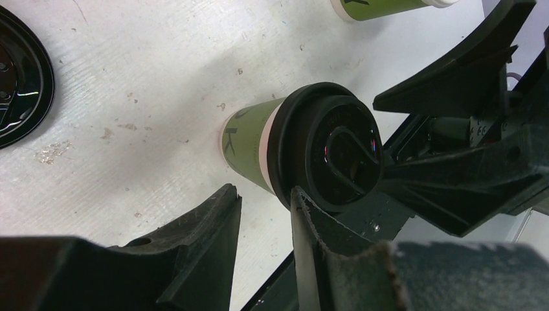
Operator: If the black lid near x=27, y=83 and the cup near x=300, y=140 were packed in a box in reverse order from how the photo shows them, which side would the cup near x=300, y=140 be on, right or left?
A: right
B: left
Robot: B
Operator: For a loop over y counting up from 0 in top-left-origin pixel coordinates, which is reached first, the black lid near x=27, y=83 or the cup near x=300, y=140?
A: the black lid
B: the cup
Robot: A
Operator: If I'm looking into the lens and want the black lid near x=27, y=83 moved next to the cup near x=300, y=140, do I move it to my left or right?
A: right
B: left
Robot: B
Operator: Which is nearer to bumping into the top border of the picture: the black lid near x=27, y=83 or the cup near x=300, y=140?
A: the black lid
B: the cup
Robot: A
